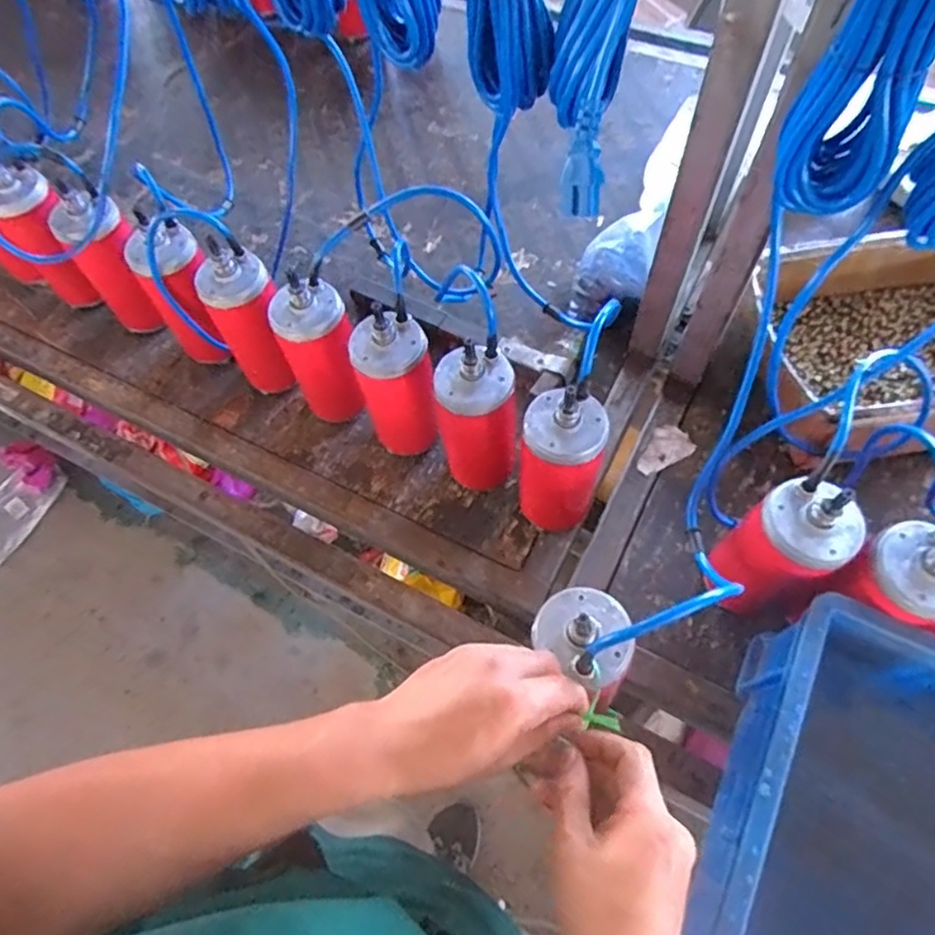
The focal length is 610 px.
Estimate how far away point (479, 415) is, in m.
0.589
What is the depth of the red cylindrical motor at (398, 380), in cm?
65.1
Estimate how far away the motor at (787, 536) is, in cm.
54.6
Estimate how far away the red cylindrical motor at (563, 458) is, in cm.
59.9
